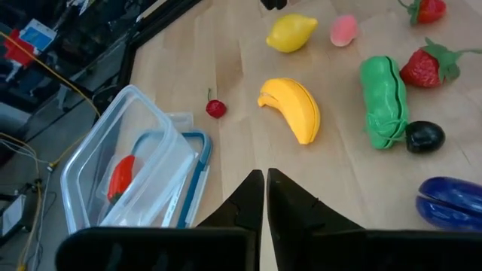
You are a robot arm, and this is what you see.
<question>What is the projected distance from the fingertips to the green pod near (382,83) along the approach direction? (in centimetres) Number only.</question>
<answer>11.2</answer>
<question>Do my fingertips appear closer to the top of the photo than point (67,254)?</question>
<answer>yes</answer>
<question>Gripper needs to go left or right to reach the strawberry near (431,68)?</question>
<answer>right</answer>
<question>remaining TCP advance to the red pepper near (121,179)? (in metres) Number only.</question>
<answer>0.207</answer>
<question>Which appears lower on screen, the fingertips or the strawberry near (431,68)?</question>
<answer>the fingertips</answer>
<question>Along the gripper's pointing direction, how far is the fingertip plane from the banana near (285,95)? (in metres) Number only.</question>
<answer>0.154</answer>
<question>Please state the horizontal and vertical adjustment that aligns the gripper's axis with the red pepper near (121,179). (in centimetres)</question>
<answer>18.4 left, then 11.8 down</answer>
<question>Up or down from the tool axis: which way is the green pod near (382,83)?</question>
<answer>up</answer>
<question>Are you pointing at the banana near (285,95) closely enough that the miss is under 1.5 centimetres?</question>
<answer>no</answer>
